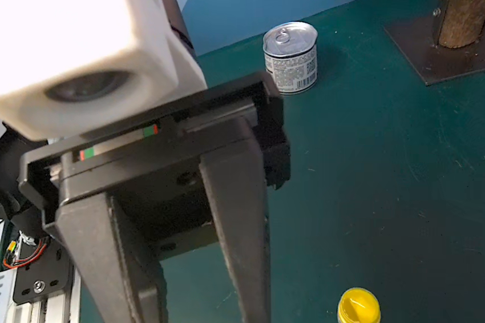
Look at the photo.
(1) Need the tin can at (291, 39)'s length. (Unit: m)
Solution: 0.099 meters
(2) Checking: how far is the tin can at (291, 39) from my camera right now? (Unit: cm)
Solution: 54.6 centimeters
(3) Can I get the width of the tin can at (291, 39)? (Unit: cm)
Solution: 7.0 centimeters
